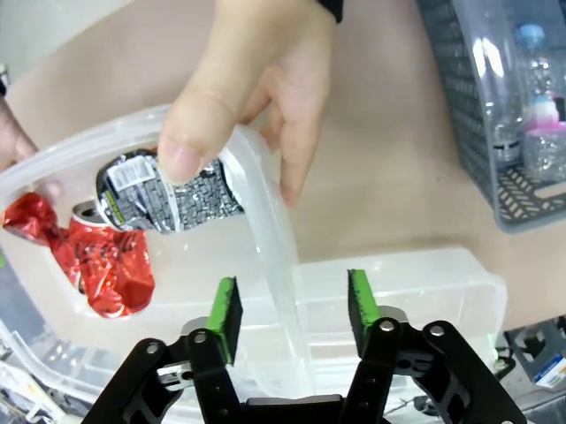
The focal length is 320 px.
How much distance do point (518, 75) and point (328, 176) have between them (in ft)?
0.786

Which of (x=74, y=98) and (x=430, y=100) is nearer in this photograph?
(x=430, y=100)

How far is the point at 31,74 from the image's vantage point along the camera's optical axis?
354mm

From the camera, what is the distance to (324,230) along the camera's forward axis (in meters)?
0.400

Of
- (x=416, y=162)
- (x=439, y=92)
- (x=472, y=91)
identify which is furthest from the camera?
(x=416, y=162)

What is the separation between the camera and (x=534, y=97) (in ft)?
0.738

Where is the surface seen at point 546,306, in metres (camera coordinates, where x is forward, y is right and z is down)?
(0.399, 0.447, 0.148)

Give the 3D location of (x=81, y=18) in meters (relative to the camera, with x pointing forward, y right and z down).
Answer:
(0.310, -0.272, -0.271)

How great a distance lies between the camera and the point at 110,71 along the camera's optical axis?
34.3cm

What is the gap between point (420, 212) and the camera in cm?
36.8

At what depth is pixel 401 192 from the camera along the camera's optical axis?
14.19 inches

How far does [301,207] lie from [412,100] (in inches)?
7.15

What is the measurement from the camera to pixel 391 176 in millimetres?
354

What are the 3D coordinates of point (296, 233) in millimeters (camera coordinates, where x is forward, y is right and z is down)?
(408, 17, 18)

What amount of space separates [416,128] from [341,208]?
0.426 ft

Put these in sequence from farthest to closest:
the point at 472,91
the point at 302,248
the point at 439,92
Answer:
the point at 302,248, the point at 439,92, the point at 472,91

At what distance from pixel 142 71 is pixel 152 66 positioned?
1.5 cm

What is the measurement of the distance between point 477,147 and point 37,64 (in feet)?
1.907

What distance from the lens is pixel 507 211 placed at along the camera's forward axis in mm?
254

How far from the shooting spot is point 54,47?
331mm

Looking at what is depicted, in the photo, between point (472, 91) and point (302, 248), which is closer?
point (472, 91)

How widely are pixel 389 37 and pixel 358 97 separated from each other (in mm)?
75

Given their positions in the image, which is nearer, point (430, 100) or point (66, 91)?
point (430, 100)
